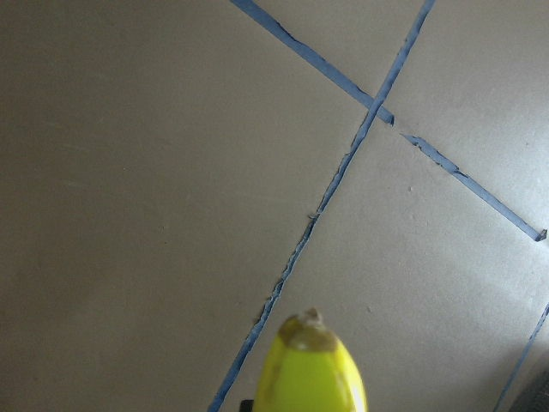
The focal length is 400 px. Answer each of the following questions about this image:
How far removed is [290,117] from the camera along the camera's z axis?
12.50 inches

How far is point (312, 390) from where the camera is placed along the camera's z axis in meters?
0.155

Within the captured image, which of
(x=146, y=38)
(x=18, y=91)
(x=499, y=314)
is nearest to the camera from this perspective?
(x=18, y=91)

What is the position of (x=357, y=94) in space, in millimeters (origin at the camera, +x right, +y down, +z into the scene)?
(70, -96, 338)

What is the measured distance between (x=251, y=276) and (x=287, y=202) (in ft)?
0.228

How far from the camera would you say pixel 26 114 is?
0.246 meters

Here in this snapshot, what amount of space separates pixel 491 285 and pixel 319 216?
0.260 metres

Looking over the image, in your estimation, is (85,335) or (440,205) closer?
(85,335)

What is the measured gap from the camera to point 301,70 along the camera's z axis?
313 mm

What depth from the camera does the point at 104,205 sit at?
27.6 cm

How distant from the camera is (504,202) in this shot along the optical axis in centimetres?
44.5

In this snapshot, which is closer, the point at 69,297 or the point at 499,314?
the point at 69,297

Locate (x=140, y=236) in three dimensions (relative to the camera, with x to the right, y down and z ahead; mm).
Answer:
(-98, 21, 290)

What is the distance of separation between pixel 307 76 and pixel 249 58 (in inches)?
1.98

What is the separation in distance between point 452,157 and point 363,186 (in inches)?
4.28

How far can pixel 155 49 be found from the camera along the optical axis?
0.267m

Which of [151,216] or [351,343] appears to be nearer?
[151,216]

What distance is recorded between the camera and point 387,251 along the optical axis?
39.0cm

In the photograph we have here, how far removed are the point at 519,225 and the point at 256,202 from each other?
334 mm

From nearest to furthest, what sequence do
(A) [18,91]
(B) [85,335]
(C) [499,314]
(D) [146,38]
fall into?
(A) [18,91] → (D) [146,38] → (B) [85,335] → (C) [499,314]

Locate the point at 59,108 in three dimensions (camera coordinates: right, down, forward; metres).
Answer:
(-0.136, -0.063, 0.252)

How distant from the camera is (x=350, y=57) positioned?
0.328m

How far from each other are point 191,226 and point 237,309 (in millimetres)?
84
